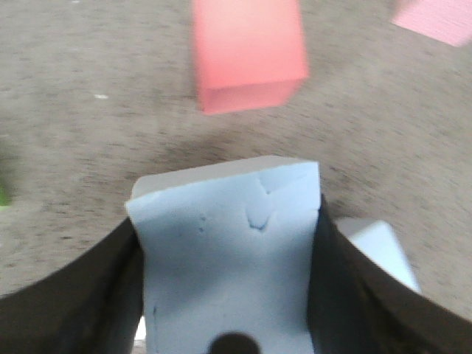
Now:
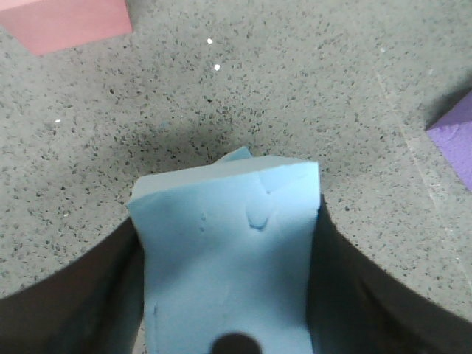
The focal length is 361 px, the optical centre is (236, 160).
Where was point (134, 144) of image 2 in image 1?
hidden
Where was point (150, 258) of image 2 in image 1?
moved
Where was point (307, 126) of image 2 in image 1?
[415, 204]
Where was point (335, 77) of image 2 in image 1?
[444, 164]
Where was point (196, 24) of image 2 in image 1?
[330, 104]
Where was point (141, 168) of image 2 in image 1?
hidden
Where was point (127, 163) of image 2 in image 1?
hidden
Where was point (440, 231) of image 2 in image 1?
out of view
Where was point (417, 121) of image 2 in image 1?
out of view
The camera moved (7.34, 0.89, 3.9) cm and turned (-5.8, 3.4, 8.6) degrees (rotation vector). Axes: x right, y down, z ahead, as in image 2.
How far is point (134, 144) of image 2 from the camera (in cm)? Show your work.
In image 1: hidden, so can't triangulate
Estimated depth: about 22.8 cm
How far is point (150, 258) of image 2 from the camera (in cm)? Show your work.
In image 1: it moved, so can't triangulate
Estimated depth: about 10.3 cm
